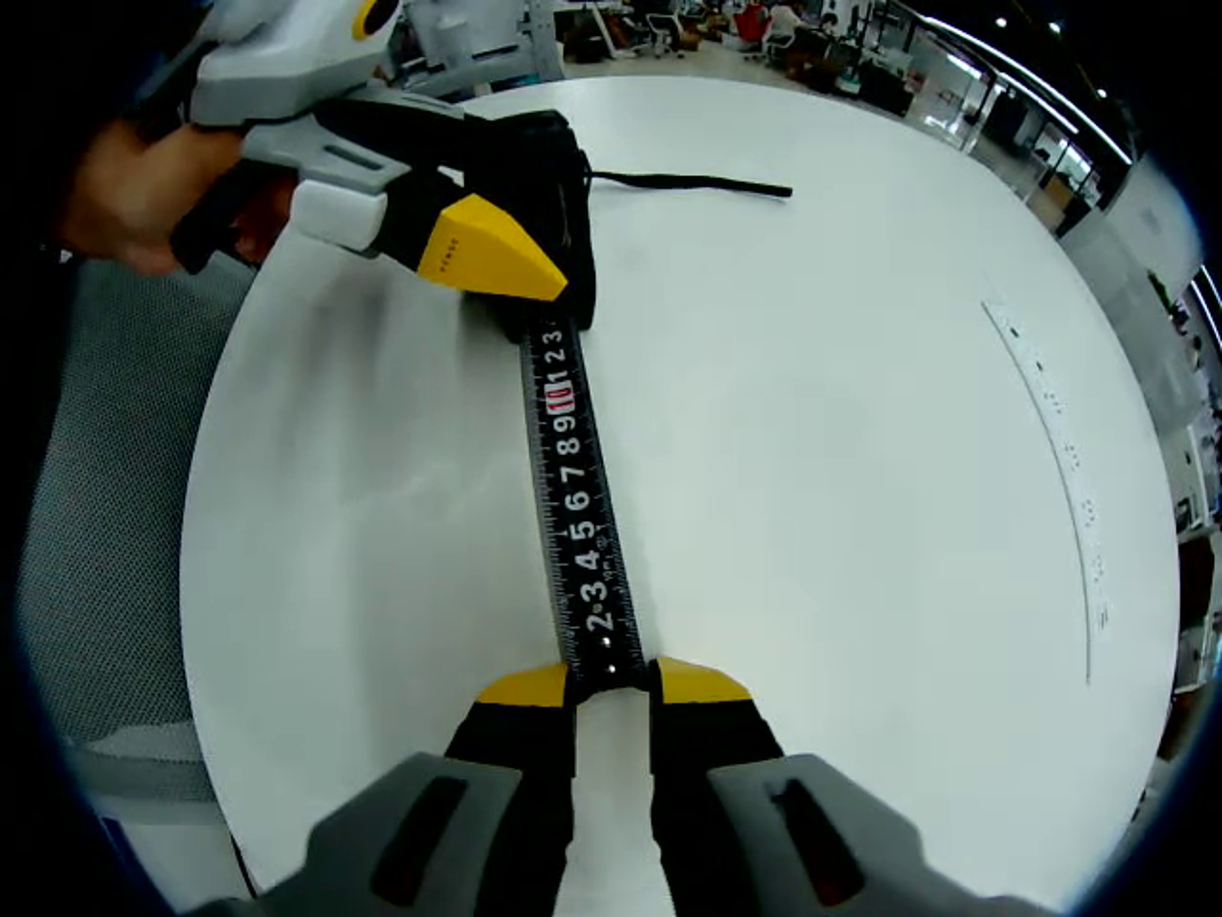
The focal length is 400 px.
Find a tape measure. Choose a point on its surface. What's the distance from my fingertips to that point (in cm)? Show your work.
Where the fingertips would meet: pixel (628, 658), depth ≈ 12.5 cm
Tape measure: pixel (592, 600), depth ≈ 11.5 cm
Ahead = object depth − fingertip depth = 11.5 − 12.5 = -1.0 cm
Right of the fingertips ≈ -1.1 cm
Down from the fingertips ≈ -2.4 cm
Distance = √(ahead² + right² + down²) = √((-1.0)² + (-1.1)² + (-2.4)²) = 2.8 cm
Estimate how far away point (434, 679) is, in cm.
12.2
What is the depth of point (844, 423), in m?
0.152
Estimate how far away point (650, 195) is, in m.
0.206
